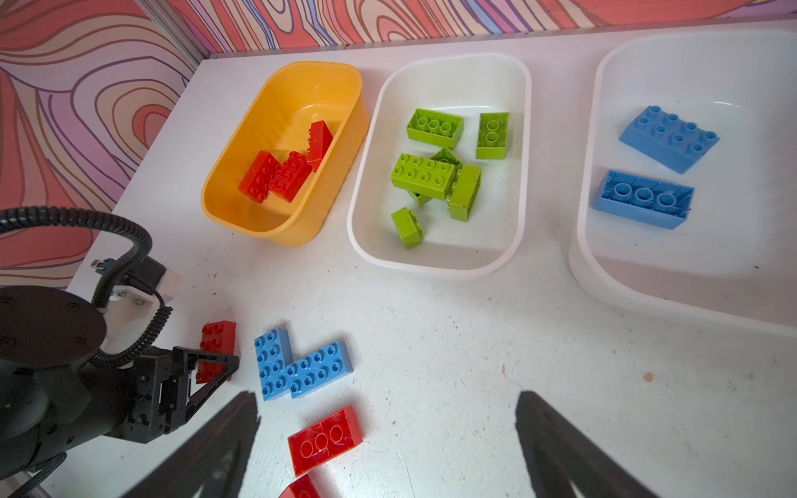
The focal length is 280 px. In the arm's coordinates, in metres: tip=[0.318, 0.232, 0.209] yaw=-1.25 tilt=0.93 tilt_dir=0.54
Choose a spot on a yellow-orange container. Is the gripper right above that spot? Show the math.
Yellow-orange container: at (311, 92)
Going straight down, the gripper lands at: (439, 391)
Offset right in the image ≈ -0.156 m
Offset up in the image ≈ 0.391 m
Image right, in the arm's axes = (cos(yaw), sin(yaw)) = (cos(-1.25), sin(-1.25)) = (0.315, -0.949)
Image up, in the arm's axes = (-sin(yaw), cos(yaw)) = (0.949, 0.315)
Move = offset right × image right + offset up × image up = -0.156 × (0.315, -0.949) + 0.391 × (0.949, 0.315) = (0.322, 0.271) m
Goal = tip + move = (0.318, 0.232) + (0.322, 0.271) = (0.640, 0.503) m
Length of the move = √(0.322² + 0.271²) = 0.421 m
Lined up (within 0.02 m)? 0.421 ≥ 0.02, so no
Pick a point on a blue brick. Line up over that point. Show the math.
Blue brick: at (671, 139)
Going straight down, the gripper lands at: (439, 391)
Offset right in the image ≈ 0.236 m
Offset up in the image ≈ 0.199 m
Image right, in the arm's axes = (cos(yaw), sin(yaw)) = (cos(-1.25), sin(-1.25)) = (0.315, -0.949)
Image up, in the arm's axes = (-sin(yaw), cos(yaw)) = (0.949, 0.315)
Move = offset right × image right + offset up × image up = 0.236 × (0.315, -0.949) + 0.199 × (0.949, 0.315) = (0.263, -0.161) m
Goal = tip + move = (0.318, 0.232) + (0.263, -0.161) = (0.581, 0.071) m
Length of the move = √(0.263² + (-0.161)²) = 0.308 m
Already lined up (within 0.02 m)? 0.308 ≥ 0.02, so no
